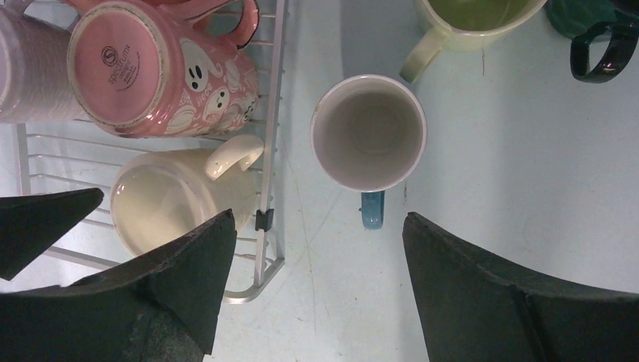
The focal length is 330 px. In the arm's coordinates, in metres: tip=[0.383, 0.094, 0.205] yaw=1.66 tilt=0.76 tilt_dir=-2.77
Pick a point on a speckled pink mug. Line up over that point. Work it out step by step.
Speckled pink mug: pixel (163, 78)
Going straight down, the gripper lands at: (352, 182)
Gap right in the picture ≈ -0.104 m
Gap up in the picture ≈ 0.069 m
Picture right, in the arm's axes = (cos(yaw), sin(yaw)) = (cos(1.66), sin(1.66)) = (-0.089, 0.996)
Picture up, in the arm's axes = (-sin(yaw), cos(yaw)) = (-0.996, -0.089)
Move = gap right × picture right + gap up × picture up = -0.104 × (-0.089, 0.996) + 0.069 × (-0.996, -0.089) = (-0.059, -0.110) m
Target = tip + move = (0.383, 0.094) + (-0.059, -0.110) = (0.324, -0.016) m
Length of the move = √((-0.059)² + (-0.110)²) = 0.125 m
Lined up before the move (within 0.02 m)? 0.125 ≥ 0.02, so no
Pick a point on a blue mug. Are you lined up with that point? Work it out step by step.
Blue mug: pixel (369, 120)
Going straight down, the gripper lands at: (352, 182)
Gap right in the picture ≈ 0.001 m
Gap up in the picture ≈ 0.046 m
Picture right, in the arm's axes = (cos(yaw), sin(yaw)) = (cos(1.66), sin(1.66)) = (-0.089, 0.996)
Picture up, in the arm's axes = (-sin(yaw), cos(yaw)) = (-0.996, -0.089)
Move = gap right × picture right + gap up × picture up = 0.001 × (-0.089, 0.996) + 0.046 × (-0.996, -0.089) = (-0.046, -0.003) m
Target = tip + move = (0.383, 0.094) + (-0.046, -0.003) = (0.337, 0.091) m
Length of the move = √((-0.046)² + (-0.003)²) = 0.046 m
Lined up (within 0.02 m)? 0.046 ≥ 0.02, so no
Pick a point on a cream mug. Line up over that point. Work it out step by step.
Cream mug: pixel (471, 23)
Going straight down, the gripper lands at: (352, 182)
Gap right in the picture ≈ 0.088 m
Gap up in the picture ≈ 0.132 m
Picture right, in the arm's axes = (cos(yaw), sin(yaw)) = (cos(1.66), sin(1.66)) = (-0.089, 0.996)
Picture up, in the arm's axes = (-sin(yaw), cos(yaw)) = (-0.996, -0.089)
Move = gap right × picture right + gap up × picture up = 0.088 × (-0.089, 0.996) + 0.132 × (-0.996, -0.089) = (-0.139, 0.076) m
Target = tip + move = (0.383, 0.094) + (-0.139, 0.076) = (0.244, 0.170) m
Length of the move = √((-0.139)² + 0.076²) = 0.158 m
Lined up before the move (within 0.02 m)? 0.158 ≥ 0.02, so no
